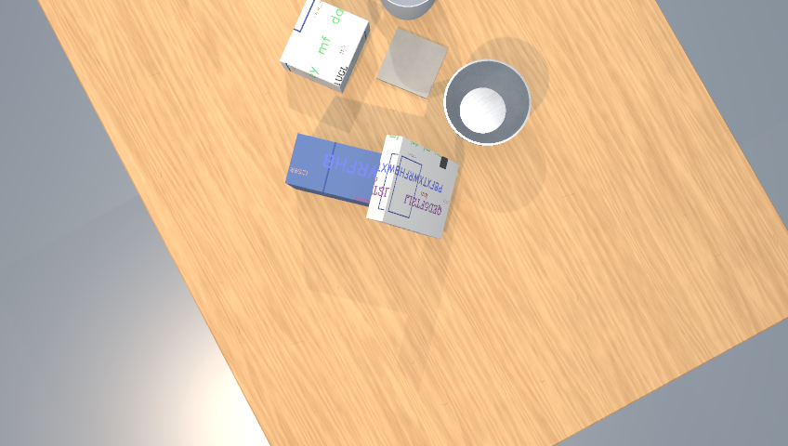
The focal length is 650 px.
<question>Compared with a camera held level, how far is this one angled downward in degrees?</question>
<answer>~87°</answer>
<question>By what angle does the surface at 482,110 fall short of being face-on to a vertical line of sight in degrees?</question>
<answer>~0°</answer>
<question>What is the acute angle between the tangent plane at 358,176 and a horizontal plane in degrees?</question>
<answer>~0°</answer>
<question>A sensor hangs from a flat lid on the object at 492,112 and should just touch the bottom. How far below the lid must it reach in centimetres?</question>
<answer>~4.0 cm</answer>
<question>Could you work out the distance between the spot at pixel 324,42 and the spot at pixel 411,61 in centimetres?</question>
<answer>~10.1 cm</answer>
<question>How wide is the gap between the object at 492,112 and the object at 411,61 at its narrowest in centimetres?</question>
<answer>~2.9 cm</answer>
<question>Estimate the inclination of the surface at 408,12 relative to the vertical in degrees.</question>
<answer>~4°</answer>
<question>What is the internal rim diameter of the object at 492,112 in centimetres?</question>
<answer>~9.0 cm</answer>
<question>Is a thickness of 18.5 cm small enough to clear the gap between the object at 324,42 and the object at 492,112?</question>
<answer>no</answer>
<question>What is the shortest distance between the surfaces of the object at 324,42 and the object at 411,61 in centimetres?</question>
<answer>~2.8 cm</answer>
